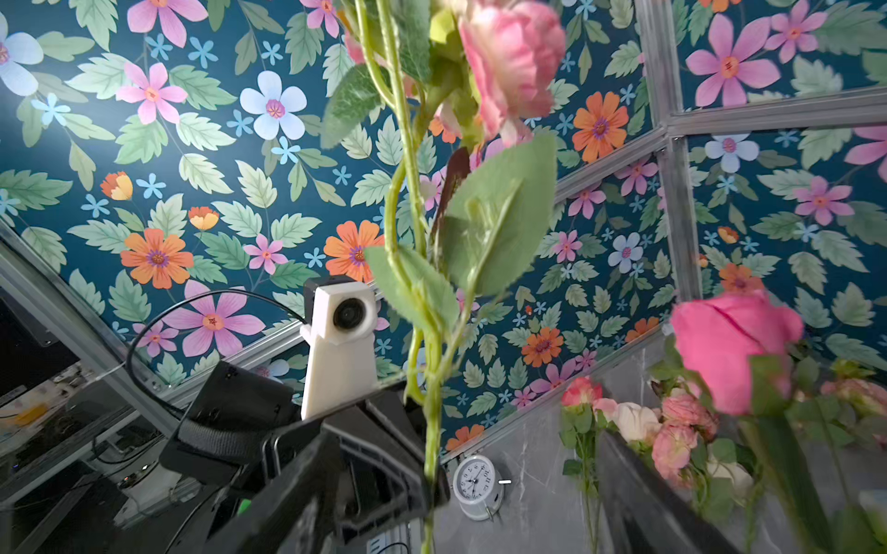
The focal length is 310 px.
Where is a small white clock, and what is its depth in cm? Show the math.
Pixel: (477, 481)
Opposite edges: (456, 499), (499, 477)
Apparent span = sqrt((499 - 456)^2 + (499 - 477)^2) = 48 px
True span: about 8.4 cm
Distance = focal length * true span / apparent span = 310 * 8.4 / 48 = 54.2 cm
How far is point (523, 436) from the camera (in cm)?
63.5
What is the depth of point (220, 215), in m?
0.475
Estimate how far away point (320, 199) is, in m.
0.503
